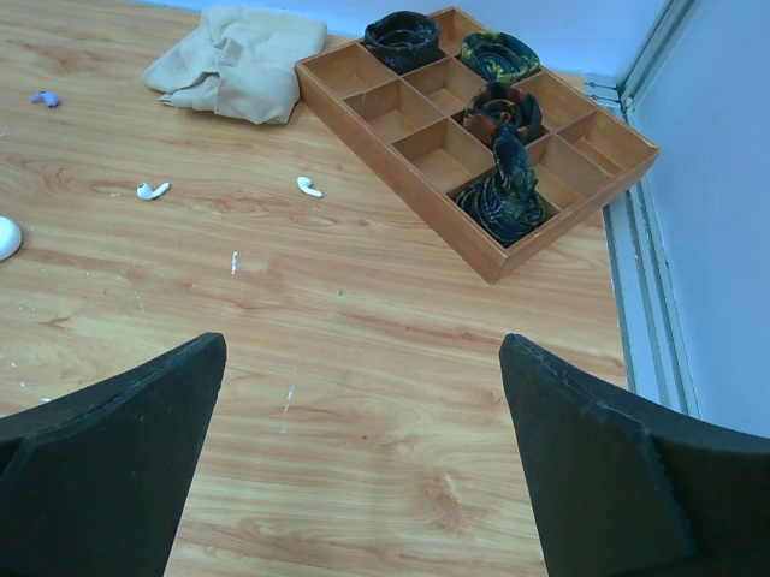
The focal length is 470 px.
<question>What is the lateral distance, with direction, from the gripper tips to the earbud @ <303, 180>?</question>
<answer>Left by 7.8cm</answer>
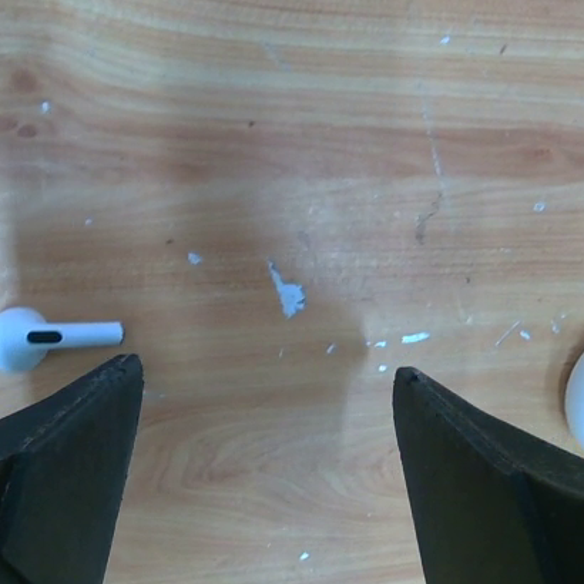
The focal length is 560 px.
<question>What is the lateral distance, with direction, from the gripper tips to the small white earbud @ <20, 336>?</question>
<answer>Left by 5.7cm</answer>
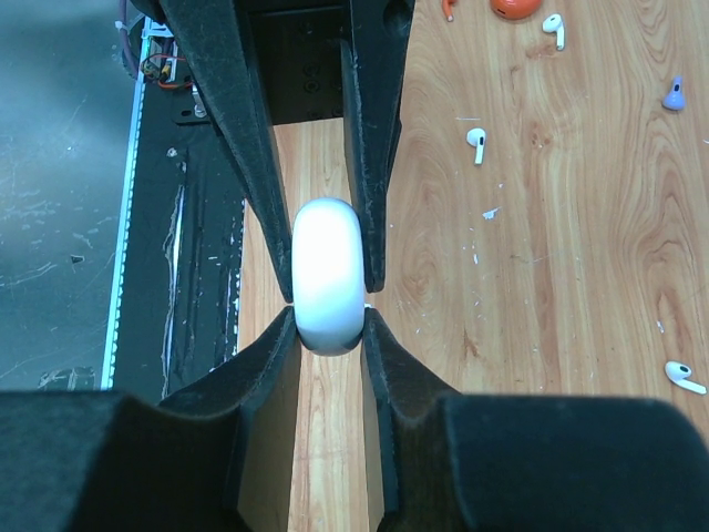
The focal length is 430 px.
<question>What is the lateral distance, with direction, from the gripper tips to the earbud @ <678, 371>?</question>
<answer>Right by 25.4cm</answer>
